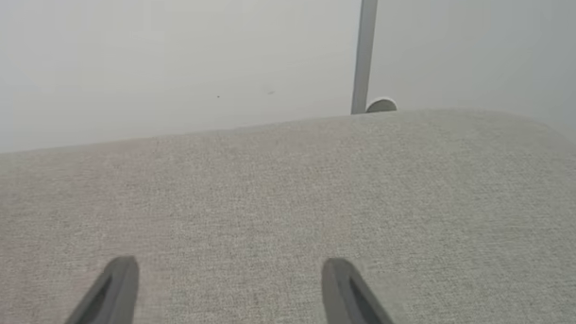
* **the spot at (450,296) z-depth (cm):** 25
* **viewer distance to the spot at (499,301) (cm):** 25
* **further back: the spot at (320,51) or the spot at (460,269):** spot at (320,51)
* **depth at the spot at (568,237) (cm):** 29
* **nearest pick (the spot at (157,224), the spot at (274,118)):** spot at (157,224)
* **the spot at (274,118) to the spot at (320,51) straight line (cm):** 9
